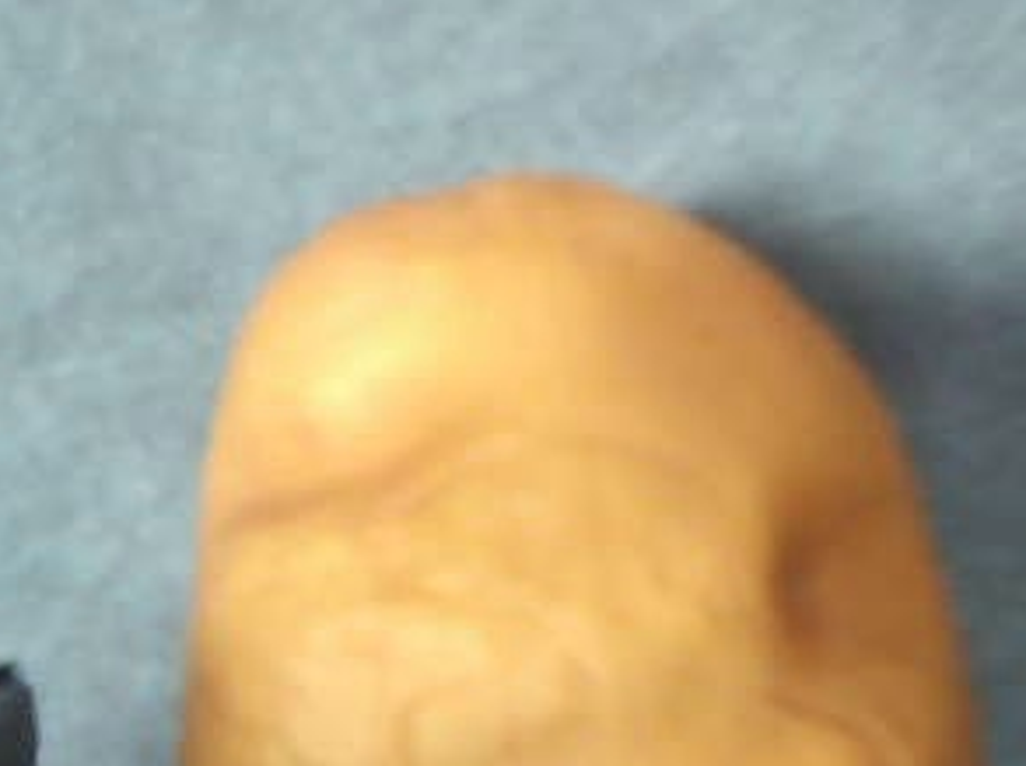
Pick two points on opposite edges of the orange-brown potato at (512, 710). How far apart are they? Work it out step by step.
Physical size ~ 5.4 cm
Edge pixels: (183, 710), (971, 710)
Size in pixels = 971 - 183 = 788 px
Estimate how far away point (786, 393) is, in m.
0.106
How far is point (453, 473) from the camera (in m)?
0.101
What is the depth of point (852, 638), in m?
0.102
